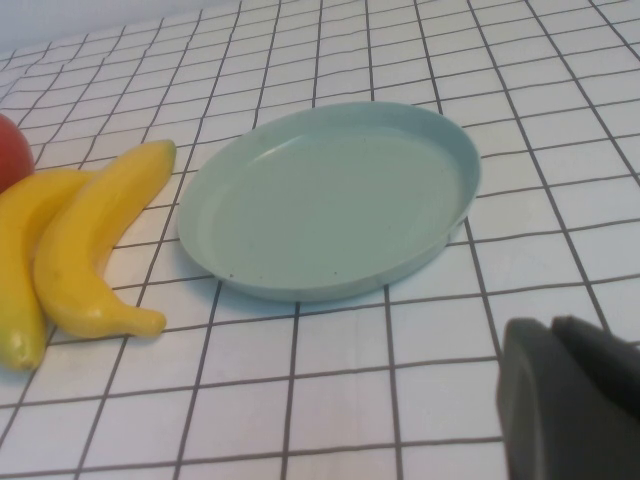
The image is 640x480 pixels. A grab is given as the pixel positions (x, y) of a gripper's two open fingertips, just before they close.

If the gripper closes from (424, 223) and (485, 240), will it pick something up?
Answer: Yes

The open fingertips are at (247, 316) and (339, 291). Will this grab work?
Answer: No

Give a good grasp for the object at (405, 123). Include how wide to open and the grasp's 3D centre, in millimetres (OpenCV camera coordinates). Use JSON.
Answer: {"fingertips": [[413, 223], [492, 238]], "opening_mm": 49, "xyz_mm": [79, -13, 358]}

